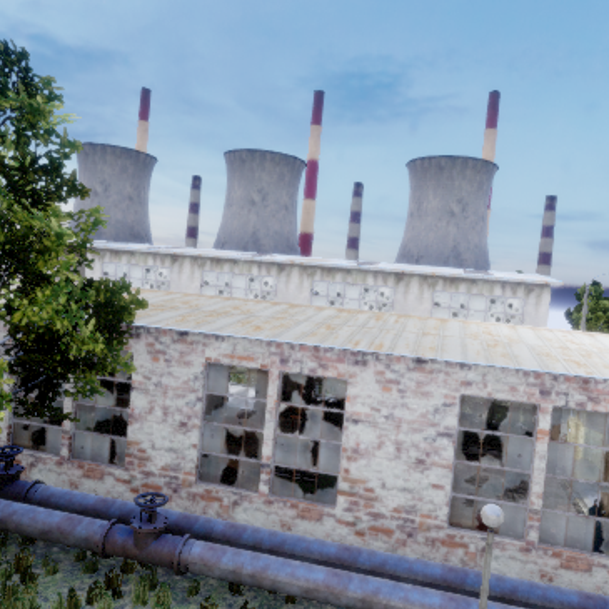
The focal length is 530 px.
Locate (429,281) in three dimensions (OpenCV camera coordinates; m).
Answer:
(8.06, -1.42, 33.85)

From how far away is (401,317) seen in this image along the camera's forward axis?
17.4 meters

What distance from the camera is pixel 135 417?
14.1 meters

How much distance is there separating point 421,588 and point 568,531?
810 cm

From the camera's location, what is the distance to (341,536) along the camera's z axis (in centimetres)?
1273

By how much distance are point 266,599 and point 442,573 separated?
3.61 m

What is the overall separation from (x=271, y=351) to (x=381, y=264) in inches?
1066

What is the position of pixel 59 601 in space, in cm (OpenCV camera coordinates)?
(-445, 544, 988)

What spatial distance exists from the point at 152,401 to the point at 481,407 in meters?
22.5

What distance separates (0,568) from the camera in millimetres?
11280

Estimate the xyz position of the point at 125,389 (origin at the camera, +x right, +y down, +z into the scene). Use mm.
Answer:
(-8795, 4278, 26809)

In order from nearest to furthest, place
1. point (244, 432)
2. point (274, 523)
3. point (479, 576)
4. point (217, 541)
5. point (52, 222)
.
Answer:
point (52, 222) → point (479, 576) → point (217, 541) → point (274, 523) → point (244, 432)

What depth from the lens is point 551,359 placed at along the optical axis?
12.5m

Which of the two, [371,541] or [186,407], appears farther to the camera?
[186,407]

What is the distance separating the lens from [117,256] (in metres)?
39.7

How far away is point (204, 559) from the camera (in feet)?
32.9

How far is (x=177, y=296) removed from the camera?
1938 centimetres

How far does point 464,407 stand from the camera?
101 feet

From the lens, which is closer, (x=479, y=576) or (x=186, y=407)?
(x=479, y=576)

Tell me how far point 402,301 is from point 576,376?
23.3m

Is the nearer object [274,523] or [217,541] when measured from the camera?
[217,541]

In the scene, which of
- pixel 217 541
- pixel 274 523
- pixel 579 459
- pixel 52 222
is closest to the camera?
pixel 52 222

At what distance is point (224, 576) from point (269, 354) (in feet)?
16.6
